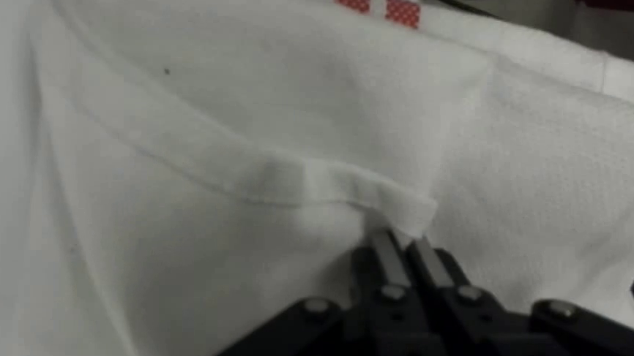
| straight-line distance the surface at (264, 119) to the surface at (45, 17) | 6.7 cm |
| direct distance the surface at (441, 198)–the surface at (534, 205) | 2.6 cm |
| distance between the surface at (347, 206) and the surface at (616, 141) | 7.9 cm |
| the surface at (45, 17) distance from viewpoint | 15.1 cm |
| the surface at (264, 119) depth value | 16.0 cm |
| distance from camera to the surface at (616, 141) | 15.7 cm |
